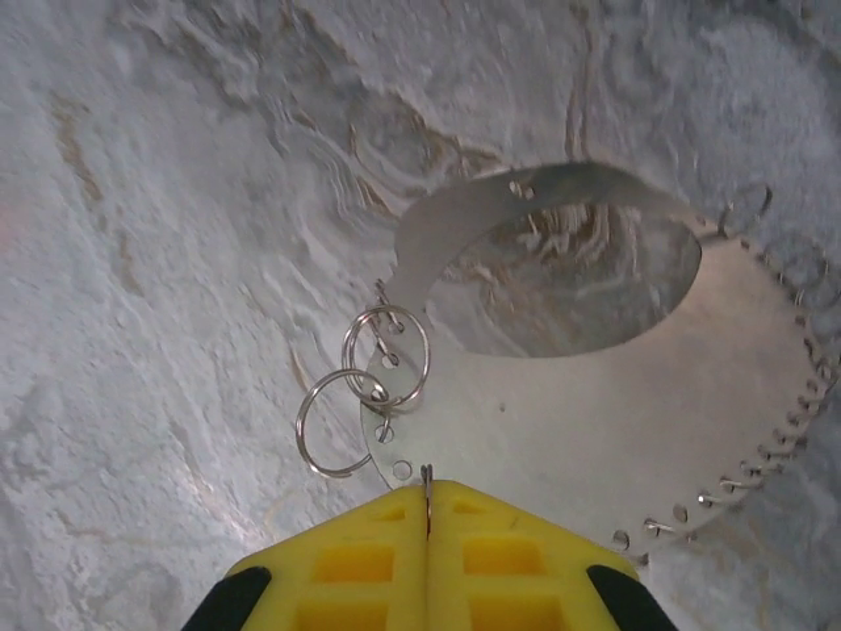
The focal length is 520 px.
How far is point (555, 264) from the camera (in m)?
0.206
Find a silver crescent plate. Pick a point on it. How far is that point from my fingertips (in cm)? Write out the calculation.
Where the fingertips would meet: at (428, 510), depth ≈ 9.3 cm
Silver crescent plate: at (626, 443), depth ≈ 18.7 cm
Forward = object depth − fingertip depth = 18.7 − 9.3 = 9.4 cm
Right of the fingertips ≈ 7.3 cm
Down from the fingertips ≈ 1.1 cm
Total distance = √(forward² + right² + down²) = √(9.4² + 7.3² + 1.1²) = 12.0 cm
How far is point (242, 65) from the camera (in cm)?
24.6
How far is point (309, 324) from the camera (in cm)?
21.5
